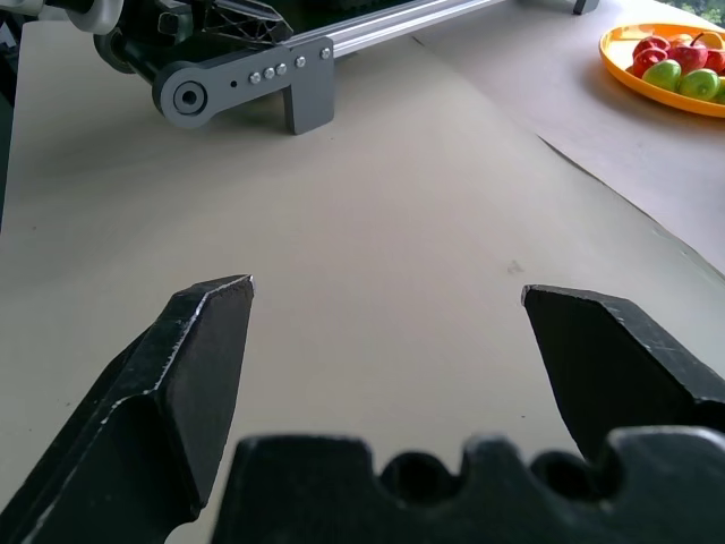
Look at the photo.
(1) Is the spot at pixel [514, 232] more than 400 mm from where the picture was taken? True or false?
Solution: false
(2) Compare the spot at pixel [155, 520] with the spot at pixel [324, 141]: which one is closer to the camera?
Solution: the spot at pixel [155, 520]
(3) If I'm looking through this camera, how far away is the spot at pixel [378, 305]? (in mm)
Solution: 247 mm
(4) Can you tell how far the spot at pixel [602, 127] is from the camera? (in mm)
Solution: 394 mm
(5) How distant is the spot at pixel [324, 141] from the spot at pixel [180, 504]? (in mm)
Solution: 327 mm
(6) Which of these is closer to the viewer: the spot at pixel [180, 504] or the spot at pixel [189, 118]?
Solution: the spot at pixel [180, 504]
